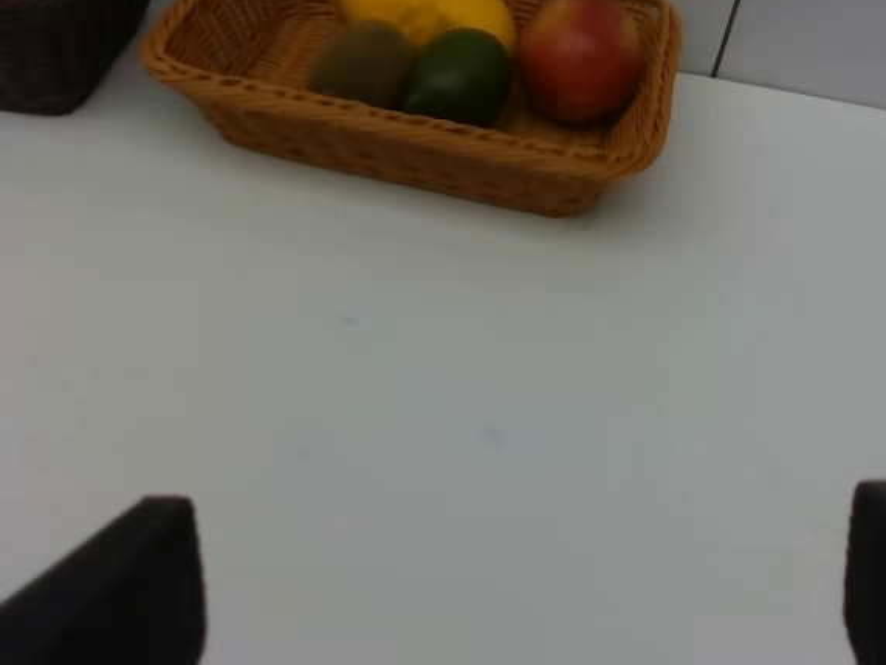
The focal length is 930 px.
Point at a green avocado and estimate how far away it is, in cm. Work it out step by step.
Position in the image: (457, 75)
Opposite edges: (413, 65), (510, 84)
Size in pixels = √((510 - 413)² + (84 - 65)²) = 99 px
Actual size ≈ 6.0 cm
Depth = focal length × actual size / size in pixels = 930 × 6.0 / 99 = 56.4 cm
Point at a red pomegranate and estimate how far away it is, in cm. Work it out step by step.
Position in the image: (580, 56)
Opposite edges: (517, 48), (644, 69)
Size in pixels = √((644 - 517)² + (69 - 48)²) = 129 px
Actual size ≈ 8.0 cm
Depth = focal length × actual size / size in pixels = 930 × 8.0 / 129 = 57.7 cm
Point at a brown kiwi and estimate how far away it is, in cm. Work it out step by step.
Position in the image: (361, 62)
Opposite edges: (321, 49), (404, 74)
Size in pixels = √((404 - 321)² + (74 - 49)²) = 87 px
Actual size ≈ 5.3 cm
Depth = focal length × actual size / size in pixels = 930 × 5.3 / 87 = 56.7 cm
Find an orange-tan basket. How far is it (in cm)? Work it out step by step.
Position in the image: (405, 154)
Opposite edges: (165, 11), (670, 117)
Size in pixels = √((670 - 165)² + (117 - 11)²) = 516 px
Actual size ≈ 30.2 cm
Depth = focal length × actual size / size in pixels = 930 × 30.2 / 516 = 54.4 cm
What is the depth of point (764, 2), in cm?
63.4
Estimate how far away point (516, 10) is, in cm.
64.5
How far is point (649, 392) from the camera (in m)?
0.48
